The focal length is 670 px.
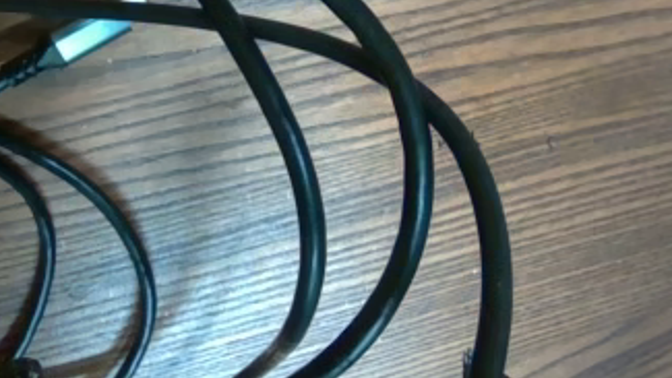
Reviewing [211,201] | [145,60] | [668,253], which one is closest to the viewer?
[145,60]

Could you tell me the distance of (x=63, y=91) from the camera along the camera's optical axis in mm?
183

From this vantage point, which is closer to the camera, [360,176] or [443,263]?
[360,176]

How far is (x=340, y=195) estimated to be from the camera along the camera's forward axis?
0.735 ft

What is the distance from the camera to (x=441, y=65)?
218 millimetres

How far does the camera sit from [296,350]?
24.1 centimetres

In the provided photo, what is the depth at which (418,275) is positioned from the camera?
24.6 cm

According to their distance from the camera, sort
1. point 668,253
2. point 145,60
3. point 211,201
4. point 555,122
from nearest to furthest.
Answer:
point 145,60 → point 211,201 → point 555,122 → point 668,253

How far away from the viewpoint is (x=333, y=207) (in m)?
0.225

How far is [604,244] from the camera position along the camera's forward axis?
269 mm

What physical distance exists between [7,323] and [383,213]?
127mm

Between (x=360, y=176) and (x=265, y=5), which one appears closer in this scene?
(x=265, y=5)

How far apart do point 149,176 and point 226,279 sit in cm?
4.5

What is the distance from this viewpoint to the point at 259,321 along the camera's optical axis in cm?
23.2

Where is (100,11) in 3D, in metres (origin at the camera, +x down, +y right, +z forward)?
(-0.047, -0.063, 0.171)

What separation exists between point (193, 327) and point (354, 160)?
78 mm

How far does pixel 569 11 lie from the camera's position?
22.6cm

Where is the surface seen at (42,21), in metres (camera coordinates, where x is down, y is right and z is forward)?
(-0.046, -0.080, 0.174)

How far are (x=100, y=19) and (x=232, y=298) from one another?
0.333 ft

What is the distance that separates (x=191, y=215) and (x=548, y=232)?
133mm

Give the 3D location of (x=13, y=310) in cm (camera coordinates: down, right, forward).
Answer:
(3.8, -10.1, 20.2)

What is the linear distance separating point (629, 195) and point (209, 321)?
0.531 ft

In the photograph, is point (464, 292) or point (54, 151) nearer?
point (54, 151)
